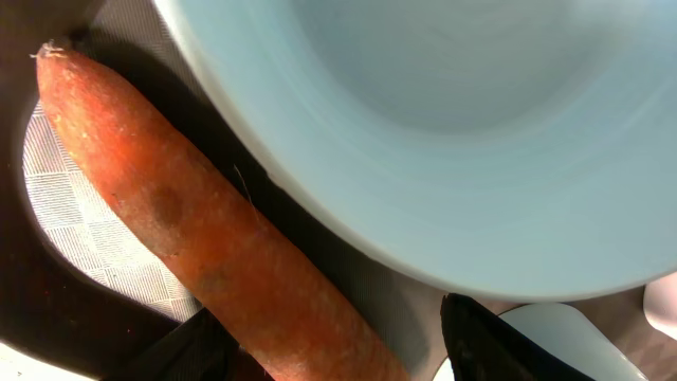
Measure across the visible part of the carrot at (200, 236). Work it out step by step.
Actual span ≈ 2.1 cm
Endpoints: (168, 268), (241, 197)
Span in the image = √((241 - 168)² + (268 - 197)²) = 102 px
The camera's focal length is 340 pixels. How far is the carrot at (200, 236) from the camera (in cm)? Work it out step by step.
Distance = focal length · actual span / span in the image = 340 · 2.1 / 102 = 7.0 cm
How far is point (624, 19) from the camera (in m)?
0.09
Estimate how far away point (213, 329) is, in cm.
7.8
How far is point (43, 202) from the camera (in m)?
0.07
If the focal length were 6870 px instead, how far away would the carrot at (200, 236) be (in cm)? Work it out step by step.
Distance = focal length · actual span / span in the image = 6870 · 2.1 / 102 = 141.4 cm
